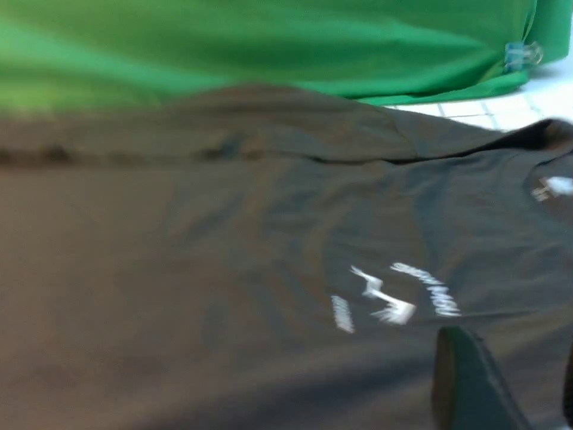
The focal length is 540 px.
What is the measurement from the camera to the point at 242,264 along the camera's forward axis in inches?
15.99

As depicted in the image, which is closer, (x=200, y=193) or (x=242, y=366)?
(x=242, y=366)

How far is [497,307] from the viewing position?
0.336 metres

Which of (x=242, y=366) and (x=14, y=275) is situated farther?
(x=14, y=275)

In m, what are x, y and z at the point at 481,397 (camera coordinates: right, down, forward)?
(0.027, 0.026, 0.074)

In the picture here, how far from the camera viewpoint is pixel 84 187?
52.5 centimetres

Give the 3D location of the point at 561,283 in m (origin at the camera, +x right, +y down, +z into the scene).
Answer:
(0.183, 0.045, 0.348)

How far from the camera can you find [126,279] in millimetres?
408

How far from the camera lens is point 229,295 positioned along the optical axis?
379 millimetres

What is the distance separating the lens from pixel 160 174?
531 mm

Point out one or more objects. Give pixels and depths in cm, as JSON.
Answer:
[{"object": "shirt", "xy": [171, 269], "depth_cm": 41.2}, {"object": "logo", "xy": [391, 299], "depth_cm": 35.7}]

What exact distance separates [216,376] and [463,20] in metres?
0.491

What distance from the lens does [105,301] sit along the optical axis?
39.1 centimetres

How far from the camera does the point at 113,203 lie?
49.9cm

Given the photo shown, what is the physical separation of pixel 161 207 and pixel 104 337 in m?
0.150

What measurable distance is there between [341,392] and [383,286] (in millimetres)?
94

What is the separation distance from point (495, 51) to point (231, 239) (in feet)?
1.321

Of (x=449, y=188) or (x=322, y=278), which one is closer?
(x=322, y=278)
